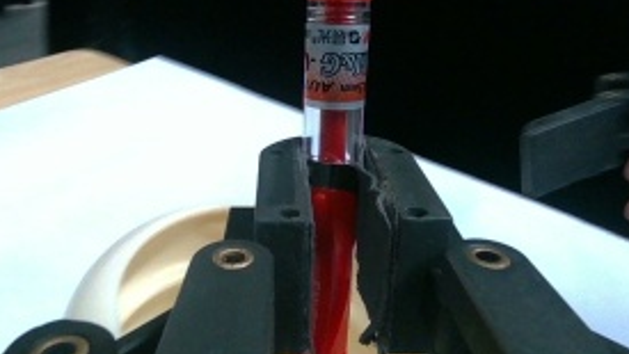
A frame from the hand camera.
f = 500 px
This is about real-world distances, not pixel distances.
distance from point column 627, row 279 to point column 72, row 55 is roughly 543 millimetres
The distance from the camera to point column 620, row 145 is 182 millimetres.
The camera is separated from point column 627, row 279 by 375 millimetres.
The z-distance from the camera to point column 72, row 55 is 509 millimetres.
